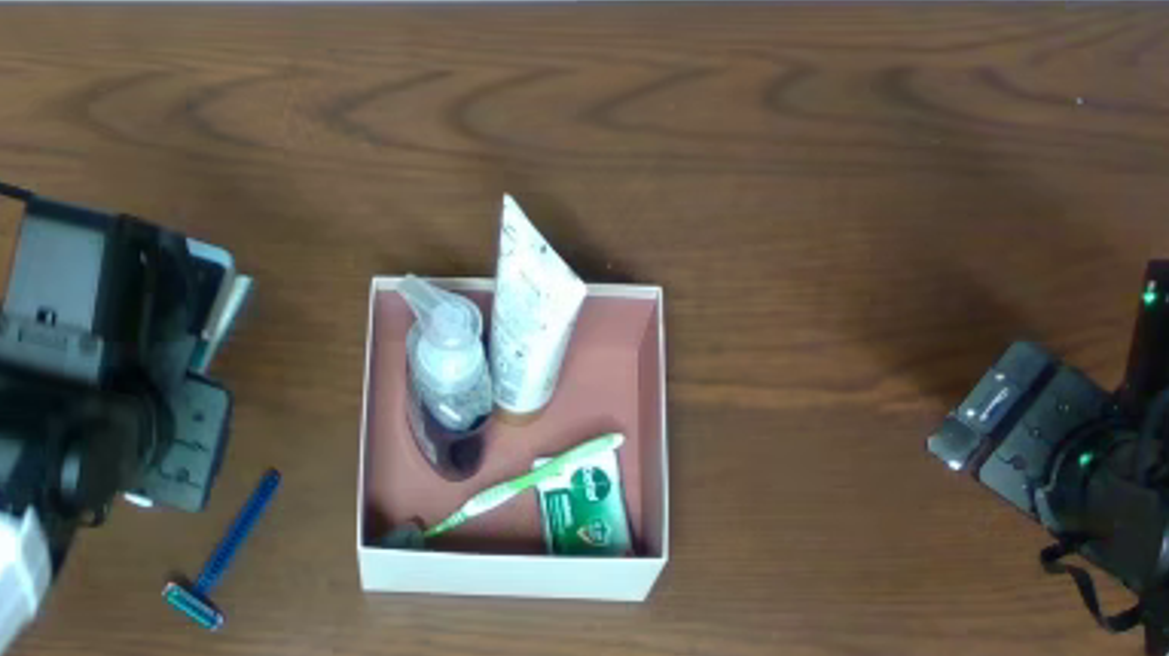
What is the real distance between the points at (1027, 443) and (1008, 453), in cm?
0.9
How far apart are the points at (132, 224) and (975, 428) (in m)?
0.407
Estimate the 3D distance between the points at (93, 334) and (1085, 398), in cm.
44.3
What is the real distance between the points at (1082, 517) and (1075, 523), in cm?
1.4
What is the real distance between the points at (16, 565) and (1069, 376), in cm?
47.0
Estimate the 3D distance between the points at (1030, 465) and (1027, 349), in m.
0.056
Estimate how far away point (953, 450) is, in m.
0.673
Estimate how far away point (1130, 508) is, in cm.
49.9
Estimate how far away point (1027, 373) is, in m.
0.655
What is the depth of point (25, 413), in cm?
51.9
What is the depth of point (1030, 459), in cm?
64.2
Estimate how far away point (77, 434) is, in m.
0.528
